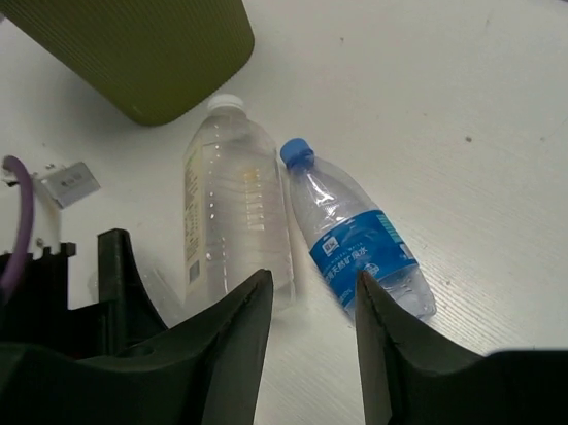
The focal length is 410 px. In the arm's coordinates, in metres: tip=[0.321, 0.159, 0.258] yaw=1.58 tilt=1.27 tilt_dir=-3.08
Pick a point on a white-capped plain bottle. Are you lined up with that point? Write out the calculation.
White-capped plain bottle: at (237, 227)
Where the gripper would land if it went straight down: (366, 348)
Gap right in the image ≈ -0.102 m
Gap up in the image ≈ 0.092 m
Image right, in the arm's axes = (cos(yaw), sin(yaw)) = (cos(1.58), sin(1.58)) = (-0.009, 1.000)
Image up, in the arm's axes = (-sin(yaw), cos(yaw)) = (-1.000, -0.009)
Move = gap right × image right + gap up × image up = -0.102 × (-0.009, 1.000) + 0.092 × (-1.000, -0.009) = (-0.091, -0.103) m
New position = tip + move = (0.321, 0.159) + (-0.091, -0.103) = (0.230, 0.056) m
Distance to move = √((-0.091)² + (-0.103)²) = 0.137 m
Lined up (within 0.02 m)? 0.137 ≥ 0.02, so no
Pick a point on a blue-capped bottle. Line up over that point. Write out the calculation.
Blue-capped bottle: at (352, 238)
Where the gripper would land if it went straight down: (366, 348)
Gap right in the image ≈ -0.007 m
Gap up in the image ≈ 0.089 m
Image right, in the arm's axes = (cos(yaw), sin(yaw)) = (cos(1.58), sin(1.58)) = (-0.009, 1.000)
Image up, in the arm's axes = (-sin(yaw), cos(yaw)) = (-1.000, -0.009)
Move = gap right × image right + gap up × image up = -0.007 × (-0.009, 1.000) + 0.089 × (-1.000, -0.009) = (-0.089, -0.008) m
New position = tip + move = (0.321, 0.159) + (-0.089, -0.008) = (0.232, 0.151) m
Distance to move = √((-0.089)² + (-0.008)²) = 0.089 m
Lined up to begin with (within 0.02 m)? 0.089 ≥ 0.02, so no
